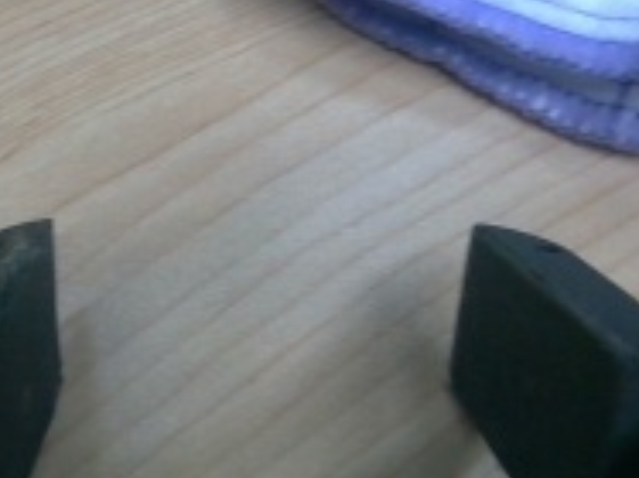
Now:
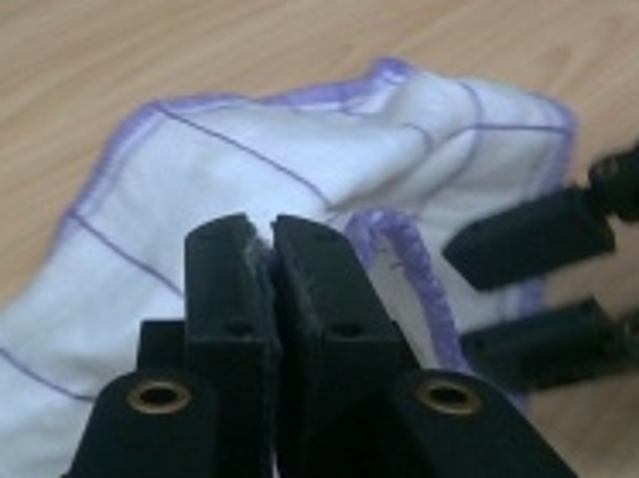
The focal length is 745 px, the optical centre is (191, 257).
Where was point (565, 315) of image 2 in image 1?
moved
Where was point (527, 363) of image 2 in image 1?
moved
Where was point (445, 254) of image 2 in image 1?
moved
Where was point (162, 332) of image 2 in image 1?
on the gripper
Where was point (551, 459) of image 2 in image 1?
on the gripper
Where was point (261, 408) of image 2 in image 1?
on the gripper
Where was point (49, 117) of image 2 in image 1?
out of view
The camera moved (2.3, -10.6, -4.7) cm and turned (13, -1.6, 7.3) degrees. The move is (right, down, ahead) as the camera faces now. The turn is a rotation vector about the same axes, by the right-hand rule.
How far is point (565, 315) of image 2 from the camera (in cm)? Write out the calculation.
Same point in image 1: it moved, so can't triangulate
Estimated depth ~ 17.4 cm
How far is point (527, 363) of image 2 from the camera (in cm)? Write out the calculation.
Same point in image 1: it moved, so can't triangulate
Estimated depth ~ 18.2 cm
